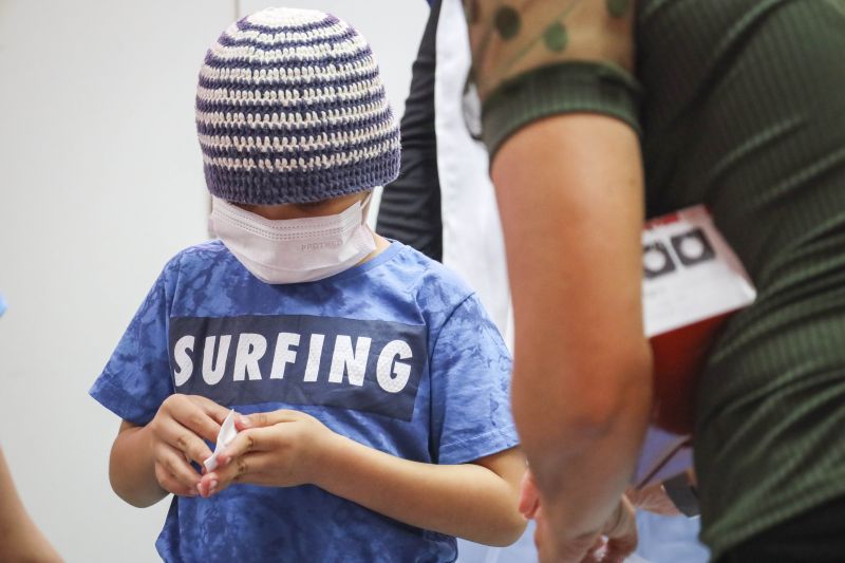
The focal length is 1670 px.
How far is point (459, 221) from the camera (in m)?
1.86
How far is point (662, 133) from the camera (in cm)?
108.6
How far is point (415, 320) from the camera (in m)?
1.52
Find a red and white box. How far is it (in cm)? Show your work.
Position in the image: (687, 304)
Endpoints: (674, 431), (695, 207)
Span in pixels = sqrt((695 - 674)^2 + (431 - 207)^2) = 225 px
Real span: about 14.6 cm
Depth = focal length * real span / span in pixels = 1670 * 14.6 / 225 = 108.4 cm
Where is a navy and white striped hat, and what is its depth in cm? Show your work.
Position in the image: (294, 112)
Endpoints: (207, 53), (393, 177)
Span in pixels = sqrt((393 - 207)^2 + (177 - 53)^2) = 224 px
Real span: about 19.9 cm
Depth = focal length * real span / span in pixels = 1670 * 19.9 / 224 = 148.4 cm
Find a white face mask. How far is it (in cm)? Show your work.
Position in the image: (294, 241)
Endpoints: (211, 228), (374, 247)
Span in pixels = sqrt((374 - 211)^2 + (247 - 228)^2) = 164 px
Real span: about 14.8 cm
Depth = focal length * real span / span in pixels = 1670 * 14.8 / 164 = 150.7 cm
